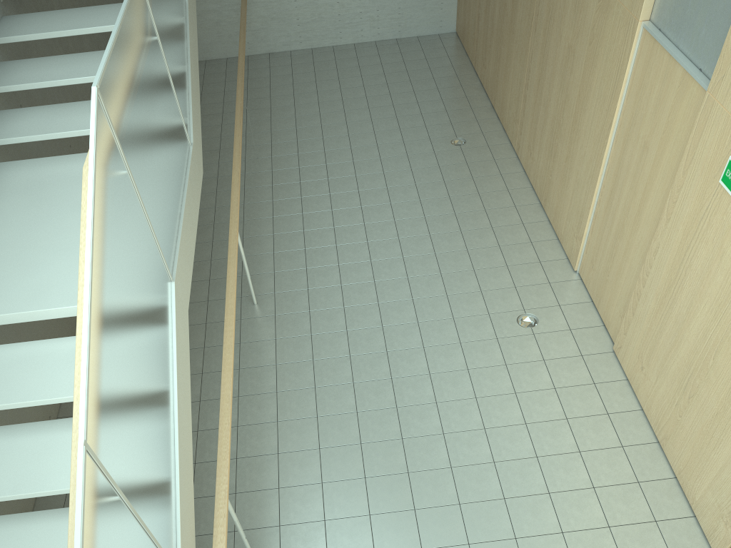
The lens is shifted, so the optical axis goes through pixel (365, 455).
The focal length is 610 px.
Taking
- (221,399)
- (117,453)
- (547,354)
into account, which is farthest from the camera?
(547,354)

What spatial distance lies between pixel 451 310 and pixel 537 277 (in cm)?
93

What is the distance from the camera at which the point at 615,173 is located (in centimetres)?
475

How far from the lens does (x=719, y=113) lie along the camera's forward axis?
11.1ft

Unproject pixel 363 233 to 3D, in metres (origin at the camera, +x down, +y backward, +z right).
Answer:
(-2.31, -6.32, -0.02)

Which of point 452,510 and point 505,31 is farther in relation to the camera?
point 505,31

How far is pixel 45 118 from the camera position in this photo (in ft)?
14.8

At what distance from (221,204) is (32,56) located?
6.85 ft

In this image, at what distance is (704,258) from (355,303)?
9.65 ft

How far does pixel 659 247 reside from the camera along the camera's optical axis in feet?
13.8

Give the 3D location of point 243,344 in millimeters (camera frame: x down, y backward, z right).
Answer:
(-991, -5441, -1092)

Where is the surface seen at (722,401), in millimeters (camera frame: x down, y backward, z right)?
(-329, -3686, 2167)

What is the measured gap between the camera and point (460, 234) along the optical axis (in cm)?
621

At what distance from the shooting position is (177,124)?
397 cm

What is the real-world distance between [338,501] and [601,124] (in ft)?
12.0

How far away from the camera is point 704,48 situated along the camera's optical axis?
357 cm

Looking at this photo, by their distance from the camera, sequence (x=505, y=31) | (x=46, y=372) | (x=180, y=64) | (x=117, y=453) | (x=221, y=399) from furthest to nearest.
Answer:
(x=505, y=31), (x=180, y=64), (x=221, y=399), (x=46, y=372), (x=117, y=453)

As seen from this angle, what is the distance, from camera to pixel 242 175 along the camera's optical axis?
7.15m

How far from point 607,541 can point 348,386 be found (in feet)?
7.66

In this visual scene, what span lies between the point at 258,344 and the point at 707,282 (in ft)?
11.5

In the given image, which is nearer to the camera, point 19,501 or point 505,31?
point 19,501

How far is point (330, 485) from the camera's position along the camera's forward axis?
4.49 meters

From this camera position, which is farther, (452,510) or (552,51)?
(552,51)
